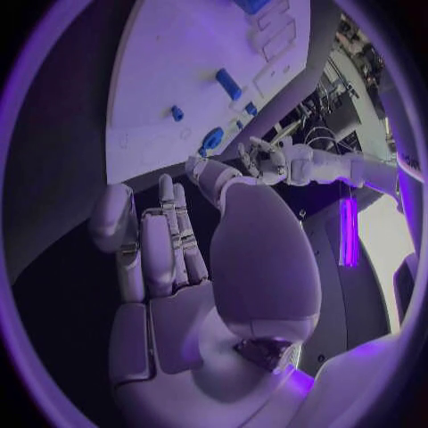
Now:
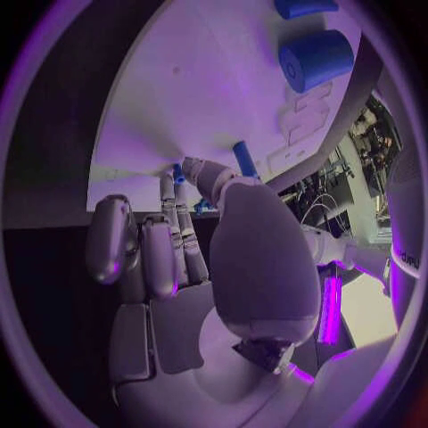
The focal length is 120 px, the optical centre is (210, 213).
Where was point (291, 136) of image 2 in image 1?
[266, 52]
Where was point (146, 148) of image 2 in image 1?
[148, 104]
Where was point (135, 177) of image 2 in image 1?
[143, 135]
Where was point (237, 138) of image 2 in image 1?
[217, 68]
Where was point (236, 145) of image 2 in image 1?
[218, 73]
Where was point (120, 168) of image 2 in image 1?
[130, 131]
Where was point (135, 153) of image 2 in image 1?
[139, 112]
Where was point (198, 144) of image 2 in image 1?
[187, 85]
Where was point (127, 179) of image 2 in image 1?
[137, 139]
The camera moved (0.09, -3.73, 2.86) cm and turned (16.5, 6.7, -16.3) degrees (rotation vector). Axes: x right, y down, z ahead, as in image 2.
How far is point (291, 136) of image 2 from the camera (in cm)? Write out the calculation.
Match in image 1: (266, 52)
Lens distortion: too large to triangulate
Depth by eye ≈ 12.3 cm
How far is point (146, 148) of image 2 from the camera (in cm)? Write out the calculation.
Match in image 1: (148, 104)
Lens distortion: too large to triangulate
Depth by eye ≈ 9.6 cm
